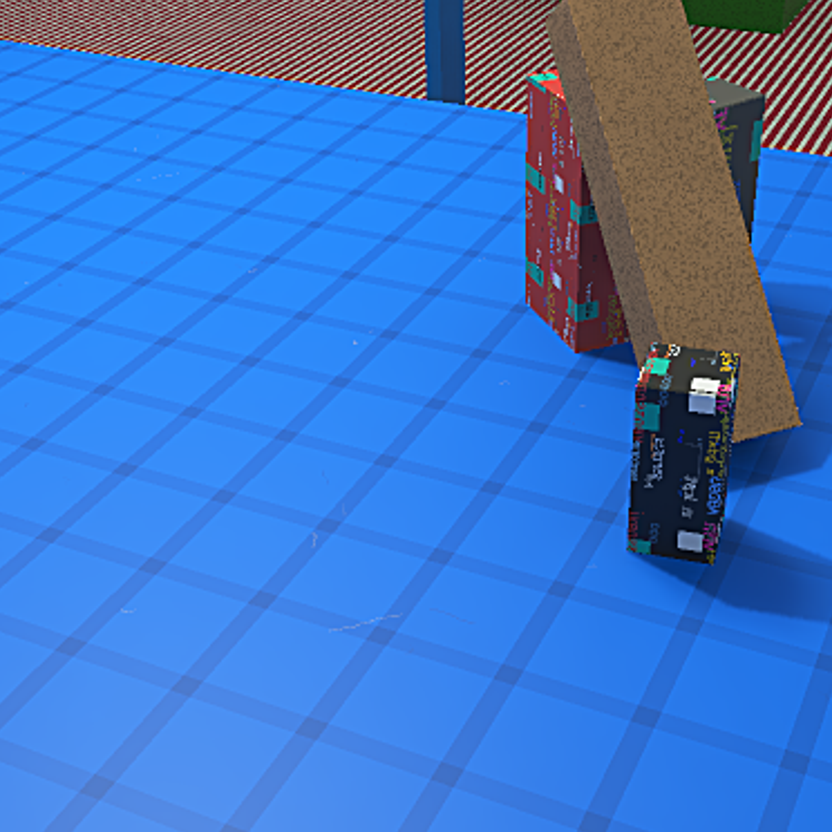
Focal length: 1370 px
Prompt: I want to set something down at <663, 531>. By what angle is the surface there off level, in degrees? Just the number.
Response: 90

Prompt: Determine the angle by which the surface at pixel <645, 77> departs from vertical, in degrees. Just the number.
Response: 39

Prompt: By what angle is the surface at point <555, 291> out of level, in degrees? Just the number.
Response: 90

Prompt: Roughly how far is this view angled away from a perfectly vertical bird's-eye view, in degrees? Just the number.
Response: 57

